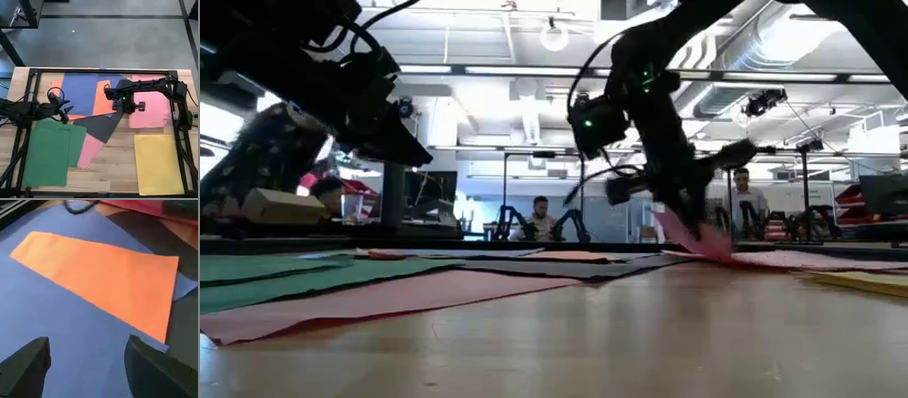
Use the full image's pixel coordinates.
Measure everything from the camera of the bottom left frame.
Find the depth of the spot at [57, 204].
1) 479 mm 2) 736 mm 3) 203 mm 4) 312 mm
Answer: 1) 479 mm
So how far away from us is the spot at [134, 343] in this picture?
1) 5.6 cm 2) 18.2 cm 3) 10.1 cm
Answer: 3) 10.1 cm
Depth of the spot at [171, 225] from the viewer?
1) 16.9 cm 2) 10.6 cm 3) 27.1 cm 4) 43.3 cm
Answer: 4) 43.3 cm
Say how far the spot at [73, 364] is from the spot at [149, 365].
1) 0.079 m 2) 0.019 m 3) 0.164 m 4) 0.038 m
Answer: 3) 0.164 m
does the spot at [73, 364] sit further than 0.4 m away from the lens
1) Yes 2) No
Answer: 2) No
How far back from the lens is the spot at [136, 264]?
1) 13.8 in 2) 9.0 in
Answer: 1) 13.8 in
